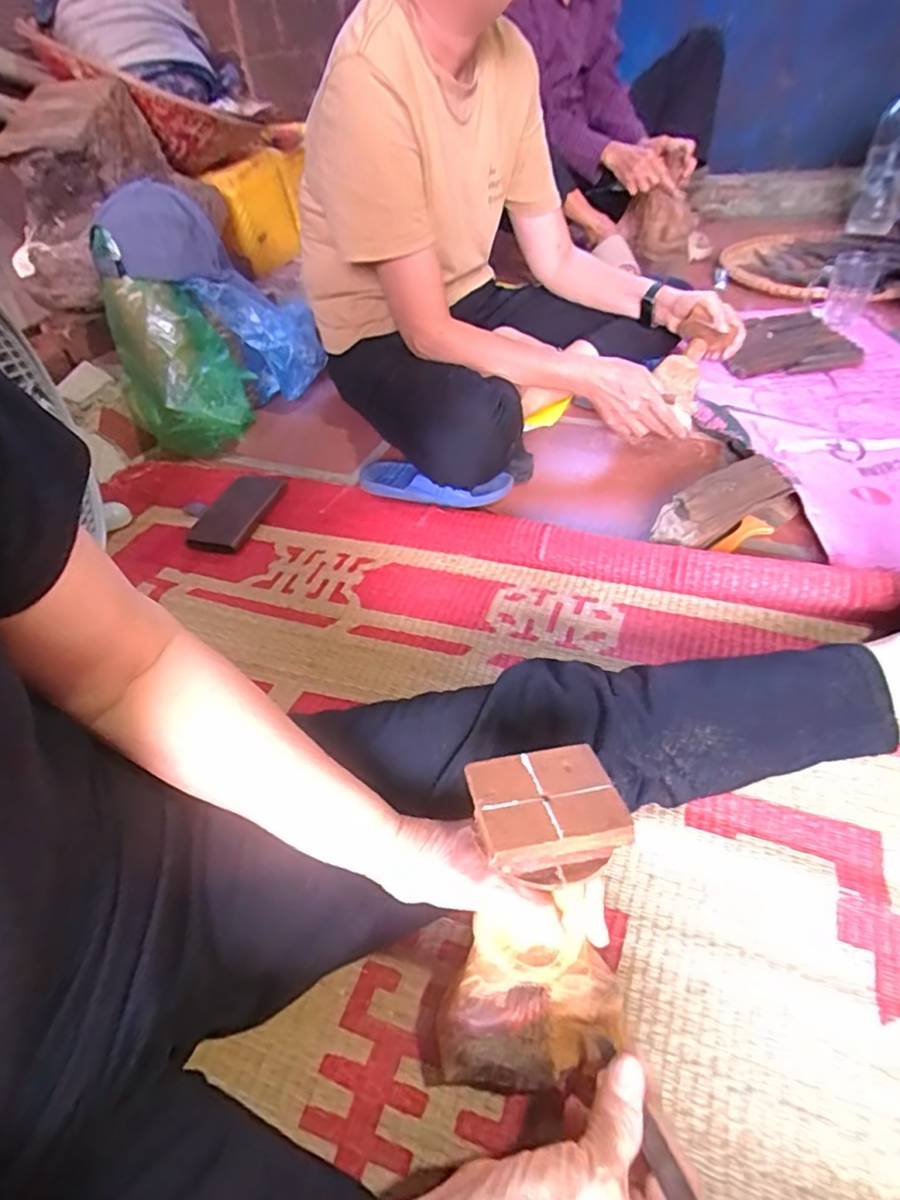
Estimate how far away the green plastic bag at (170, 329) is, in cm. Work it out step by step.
Edge pixels: (100, 225), (163, 452)
Physical span ≈ 35.3 cm
Span in pixels = √((163 − 100)² + (452 − 225)²) = 236 px
Focal length ≈ 580 px
Distance = focal length × physical span ÷ span in pixels = 580 × 35.3 ÷ 236 = 86.8 cm
